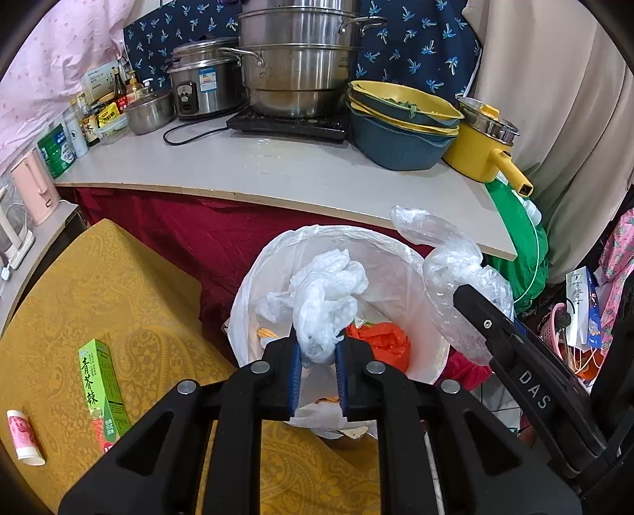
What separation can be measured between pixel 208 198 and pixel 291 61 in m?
0.316

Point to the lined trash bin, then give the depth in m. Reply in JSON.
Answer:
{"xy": [396, 269], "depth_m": 0.340}

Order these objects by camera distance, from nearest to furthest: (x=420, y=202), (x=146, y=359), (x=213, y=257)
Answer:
(x=146, y=359)
(x=420, y=202)
(x=213, y=257)

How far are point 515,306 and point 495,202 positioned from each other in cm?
31.5

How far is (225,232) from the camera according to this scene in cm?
58.8

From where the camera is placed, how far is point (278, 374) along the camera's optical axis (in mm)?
77

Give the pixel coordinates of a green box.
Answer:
[104, 390]

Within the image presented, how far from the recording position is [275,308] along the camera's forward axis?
137 mm

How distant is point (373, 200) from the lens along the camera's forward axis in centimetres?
37.2

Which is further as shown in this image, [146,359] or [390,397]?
[146,359]

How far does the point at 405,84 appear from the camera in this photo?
57.4 centimetres

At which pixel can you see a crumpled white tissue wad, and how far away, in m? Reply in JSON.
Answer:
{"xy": [329, 301], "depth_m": 0.105}

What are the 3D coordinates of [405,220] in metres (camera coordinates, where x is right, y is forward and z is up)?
(0.070, 0.187, 0.030)

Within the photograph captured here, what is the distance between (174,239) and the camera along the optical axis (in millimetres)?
668

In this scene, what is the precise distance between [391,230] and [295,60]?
0.375 meters

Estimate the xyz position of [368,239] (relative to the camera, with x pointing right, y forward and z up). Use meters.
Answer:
(0.070, 0.338, 0.025)

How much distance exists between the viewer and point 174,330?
249 mm

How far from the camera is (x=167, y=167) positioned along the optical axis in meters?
0.422

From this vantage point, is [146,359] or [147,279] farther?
[147,279]

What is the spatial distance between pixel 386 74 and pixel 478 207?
56.8cm
